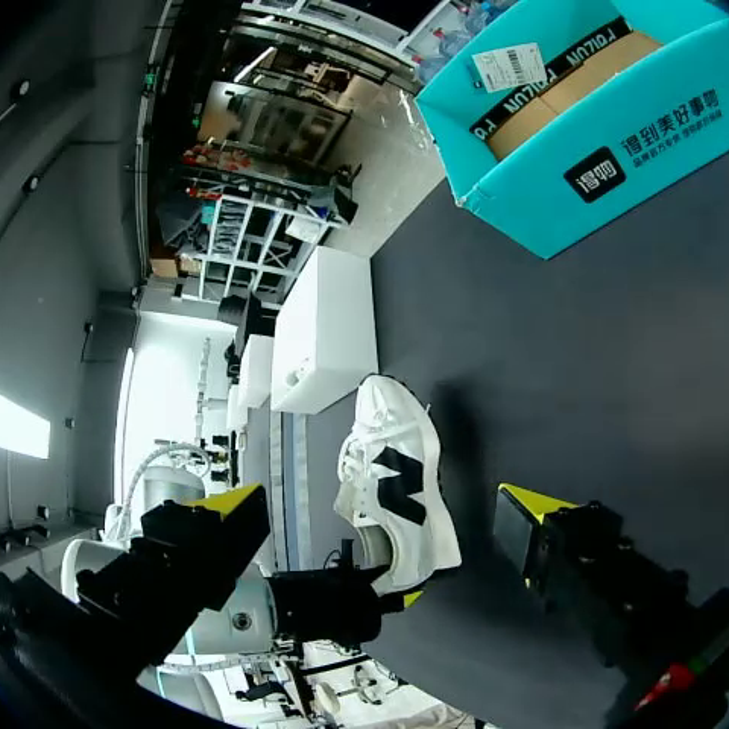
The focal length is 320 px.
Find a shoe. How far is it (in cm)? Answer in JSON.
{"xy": [388, 497], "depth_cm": 34.5}
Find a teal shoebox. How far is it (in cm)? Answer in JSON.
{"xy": [594, 181], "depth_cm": 21.3}
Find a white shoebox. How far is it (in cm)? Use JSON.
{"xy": [324, 350], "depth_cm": 60.1}
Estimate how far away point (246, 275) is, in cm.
429.9
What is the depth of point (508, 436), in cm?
37.2
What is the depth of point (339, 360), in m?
0.612
